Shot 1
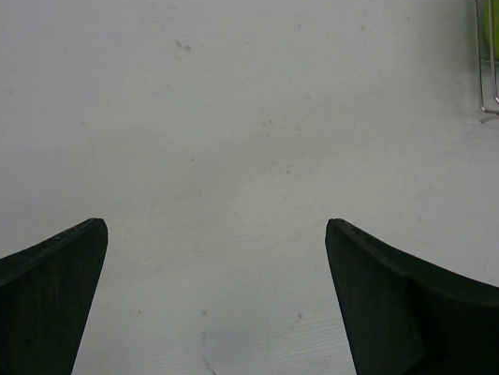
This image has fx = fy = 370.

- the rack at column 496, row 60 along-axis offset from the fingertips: 28.4 centimeters
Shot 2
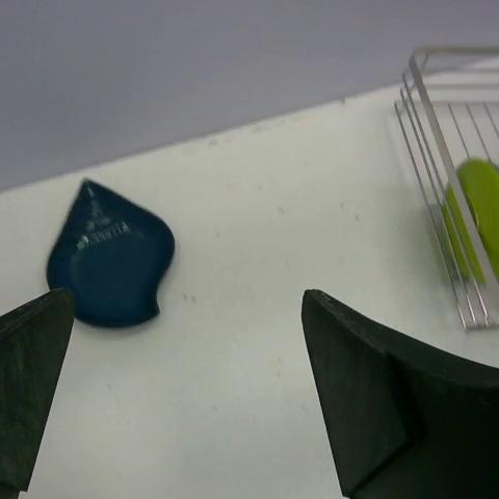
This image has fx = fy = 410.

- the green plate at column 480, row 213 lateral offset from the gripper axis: Right: 31.3 centimeters
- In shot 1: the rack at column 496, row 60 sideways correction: Right: 30.6 centimeters
